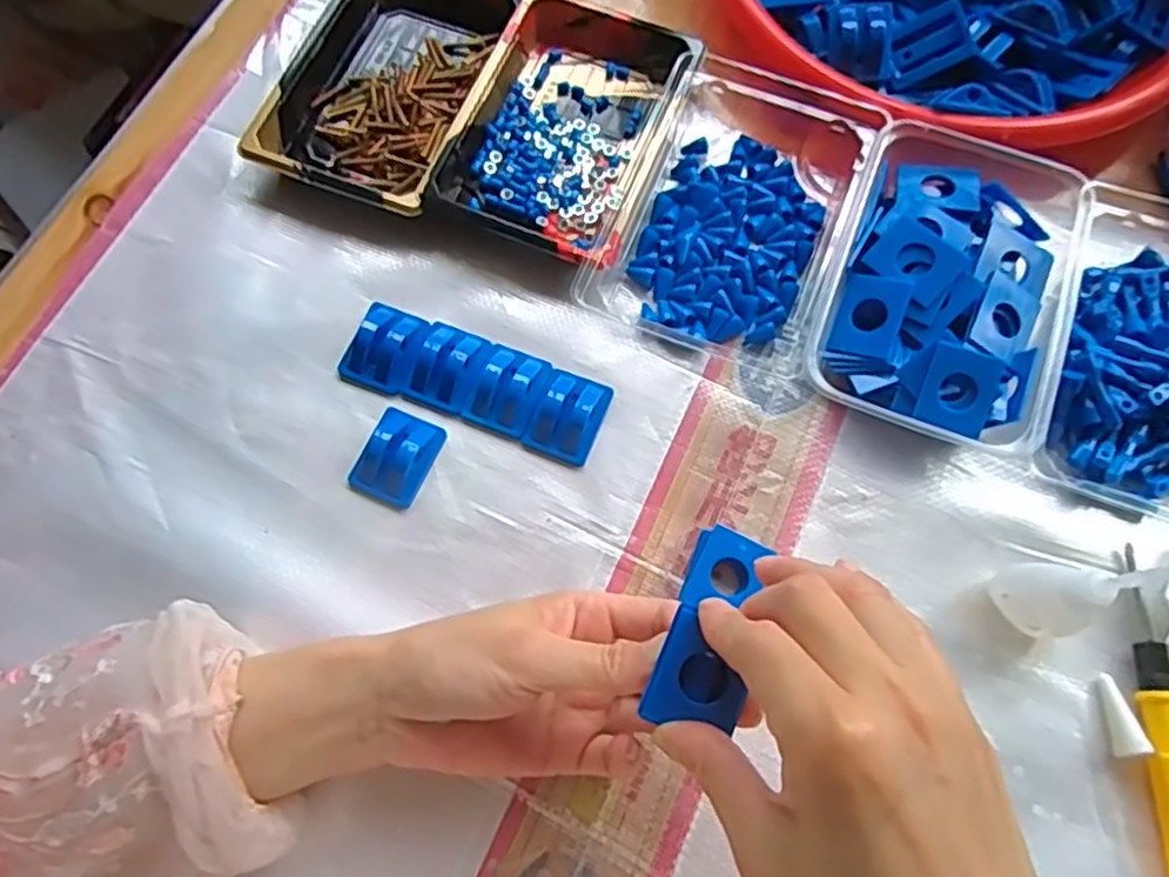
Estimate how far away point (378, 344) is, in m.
0.40
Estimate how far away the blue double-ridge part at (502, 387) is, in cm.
39.6
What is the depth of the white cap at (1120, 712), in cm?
34.2
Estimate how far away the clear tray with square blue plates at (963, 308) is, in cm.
39.6
